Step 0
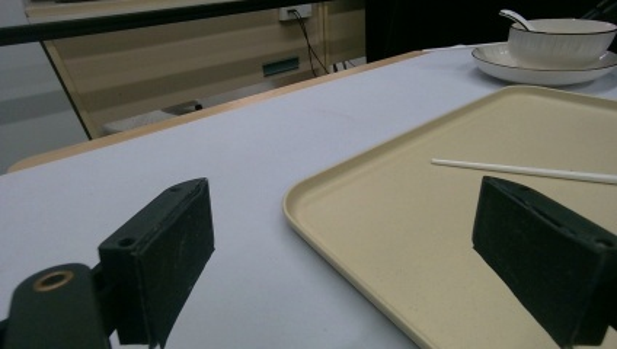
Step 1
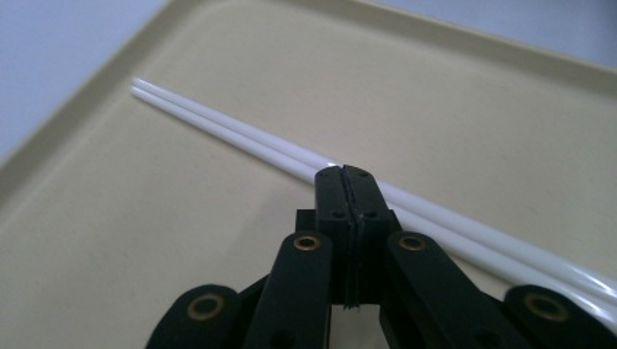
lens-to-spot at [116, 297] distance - 11 cm
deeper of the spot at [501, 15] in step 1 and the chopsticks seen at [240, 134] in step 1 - The spot at [501, 15] in step 1
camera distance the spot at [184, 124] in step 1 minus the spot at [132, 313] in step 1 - 3 cm
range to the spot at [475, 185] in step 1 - 12 cm
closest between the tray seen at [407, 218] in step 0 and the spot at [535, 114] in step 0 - The tray seen at [407, 218] in step 0
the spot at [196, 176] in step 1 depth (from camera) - 12 cm
